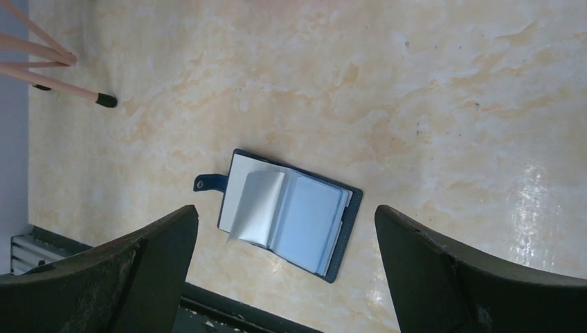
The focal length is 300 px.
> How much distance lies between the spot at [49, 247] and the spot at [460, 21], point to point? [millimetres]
768 mm
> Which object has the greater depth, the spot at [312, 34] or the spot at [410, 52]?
the spot at [312, 34]
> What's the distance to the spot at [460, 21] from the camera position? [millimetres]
259 mm
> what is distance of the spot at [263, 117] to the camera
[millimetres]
353 mm
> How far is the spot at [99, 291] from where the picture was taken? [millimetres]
72 mm
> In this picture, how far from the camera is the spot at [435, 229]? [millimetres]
273 mm
